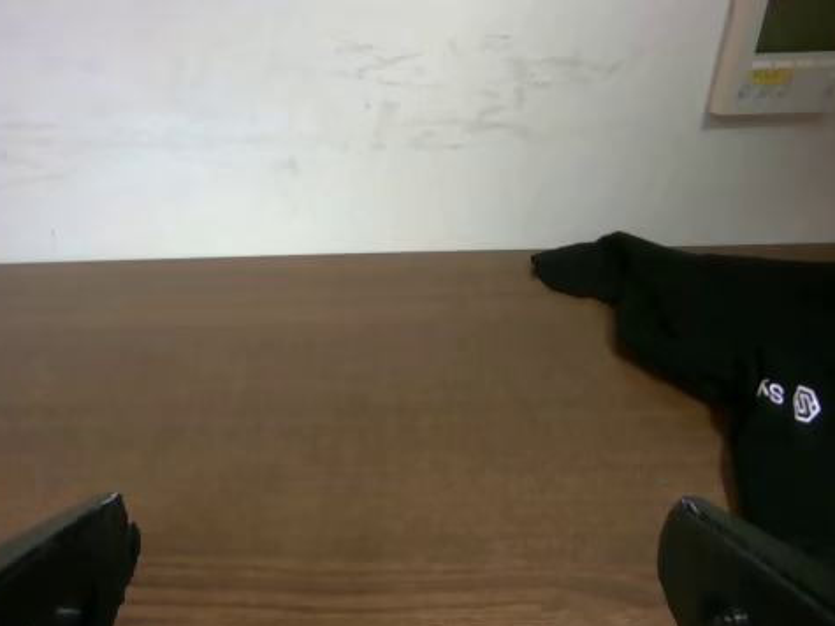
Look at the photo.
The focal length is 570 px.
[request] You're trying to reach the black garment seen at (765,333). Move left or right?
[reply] right
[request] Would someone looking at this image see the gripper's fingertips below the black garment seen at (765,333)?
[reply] yes
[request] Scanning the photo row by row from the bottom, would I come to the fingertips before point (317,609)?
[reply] no
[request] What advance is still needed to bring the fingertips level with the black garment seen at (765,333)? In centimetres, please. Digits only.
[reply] 30.7
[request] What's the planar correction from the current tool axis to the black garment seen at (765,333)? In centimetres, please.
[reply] right 27.2, then down 11.6
